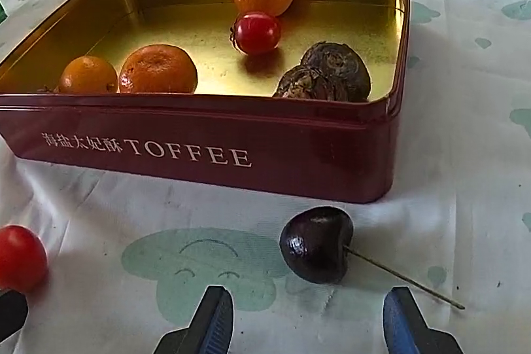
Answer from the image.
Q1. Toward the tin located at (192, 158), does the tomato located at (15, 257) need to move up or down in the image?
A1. Up.

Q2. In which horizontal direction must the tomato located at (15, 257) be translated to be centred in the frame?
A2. Right.

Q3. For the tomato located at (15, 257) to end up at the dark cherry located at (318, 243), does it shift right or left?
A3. Right.

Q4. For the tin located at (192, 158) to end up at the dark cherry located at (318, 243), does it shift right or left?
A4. Right.

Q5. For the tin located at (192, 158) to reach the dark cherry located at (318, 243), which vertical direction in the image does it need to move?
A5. Down.

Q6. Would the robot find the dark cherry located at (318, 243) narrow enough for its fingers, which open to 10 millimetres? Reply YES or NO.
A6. NO.

